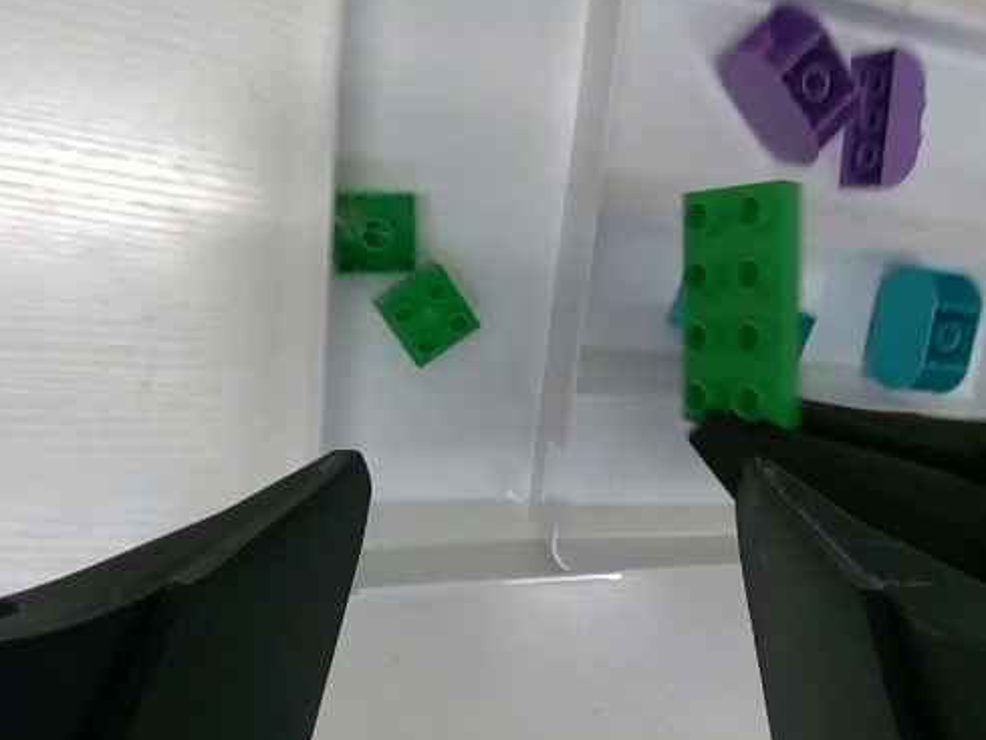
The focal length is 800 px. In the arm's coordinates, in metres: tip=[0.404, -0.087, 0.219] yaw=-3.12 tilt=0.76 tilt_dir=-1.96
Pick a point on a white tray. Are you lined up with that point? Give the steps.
White tray: pixel (529, 83)
Spot straight below the gripper: (397, 338)
Gap right in the picture ≈ 0.059 m
Gap up in the picture ≈ 0.104 m
Picture right, in the arm's axes = (cos(yaw), sin(yaw)) = (cos(-3.12), sin(-3.12)) = (-1.000, -0.022)
Picture up, in the arm's axes = (-sin(yaw), cos(yaw)) = (0.022, -1.000)
Move = gap right × picture right + gap up × picture up = 0.059 × (-1.000, -0.022) + 0.104 × (0.022, -1.000) = (-0.057, -0.105) m
Target = tip + move = (0.404, -0.087) + (-0.057, -0.105) = (0.347, -0.192) m
Length of the move = √((-0.057)² + (-0.105)²) = 0.119 m
Lined up (within 0.02 m)? 0.119 ≥ 0.02, so no
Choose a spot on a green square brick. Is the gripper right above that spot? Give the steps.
Green square brick: pixel (372, 220)
Spot straight below the gripper: (397, 338)
Gap right in the picture ≈ -0.009 m
Gap up in the picture ≈ 0.047 m
Picture right, in the arm's axes = (cos(yaw), sin(yaw)) = (cos(-3.12), sin(-3.12)) = (-1.000, -0.022)
Picture up, in the arm's axes = (-sin(yaw), cos(yaw)) = (0.022, -1.000)
Move = gap right × picture right + gap up × picture up = -0.009 × (-1.000, -0.022) + 0.047 × (0.022, -1.000) = (0.010, -0.047) m
Target = tip + move = (0.404, -0.087) + (0.010, -0.047) = (0.414, -0.134) m
Length of the move = √(0.010² + (-0.047)²) = 0.048 m
Lined up (within 0.02 m)? 0.048 ≥ 0.02, so no
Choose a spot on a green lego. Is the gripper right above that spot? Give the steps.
Green lego: pixel (745, 226)
Spot straight below the gripper: (397, 338)
Gap right in the picture ≈ 0.068 m
Gap up in the picture ≈ 0.047 m
Picture right, in the arm's axes = (cos(yaw), sin(yaw)) = (cos(-3.12), sin(-3.12)) = (-1.000, -0.022)
Picture up, in the arm's axes = (-sin(yaw), cos(yaw)) = (0.022, -1.000)
Move = gap right × picture right + gap up × picture up = 0.068 × (-1.000, -0.022) + 0.047 × (0.022, -1.000) = (-0.067, -0.048) m
Target = tip + move = (0.404, -0.087) + (-0.067, -0.048) = (0.337, -0.135) m
Length of the move = √((-0.067)² + (-0.048)²) = 0.082 m
Lined up (within 0.02 m)? 0.082 ≥ 0.02, so no
